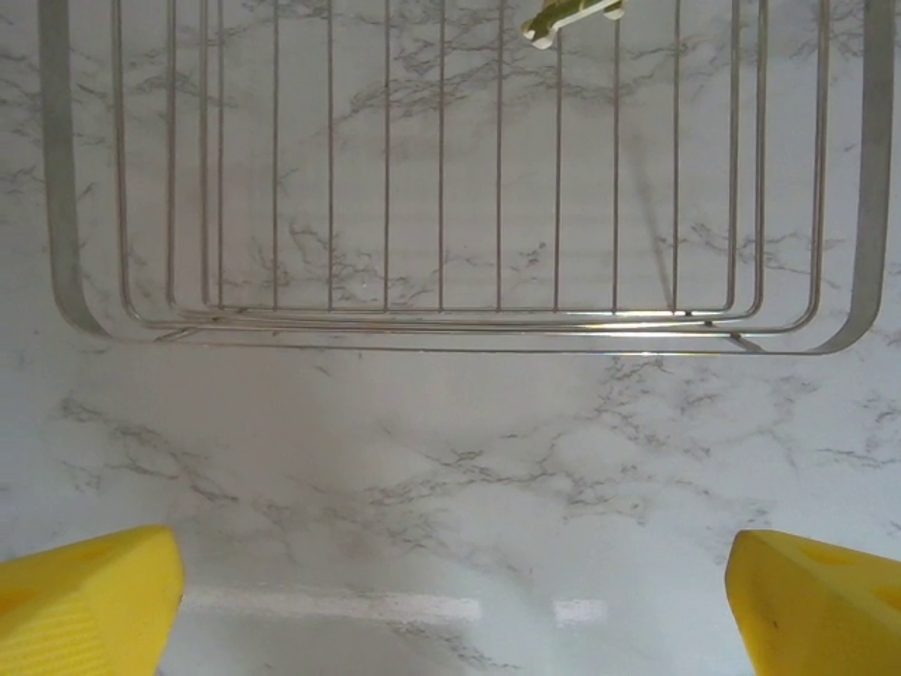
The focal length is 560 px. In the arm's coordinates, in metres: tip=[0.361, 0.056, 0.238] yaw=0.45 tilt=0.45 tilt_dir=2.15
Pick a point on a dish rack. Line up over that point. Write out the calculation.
Dish rack: pixel (451, 321)
Going straight down, the gripper lands at: (480, 412)
Error right in the picture ≈ -0.017 m
Error up in the picture ≈ 0.052 m
Picture right, in the arm's axes = (cos(yaw), sin(yaw)) = (cos(0.45), sin(0.45)) = (0.900, 0.435)
Picture up, in the arm's axes = (-sin(yaw), cos(yaw)) = (-0.435, 0.900)
Move = error right × picture right + error up × picture up = -0.017 × (0.900, 0.435) + 0.052 × (-0.435, 0.900) = (-0.038, 0.039) m
Target = tip + move = (0.361, 0.056) + (-0.038, 0.039) = (0.323, 0.095) m
Length of the move = √((-0.038)² + 0.039²) = 0.054 m
Lined up before the move (within 0.02 m)? 0.054 ≥ 0.02, so no
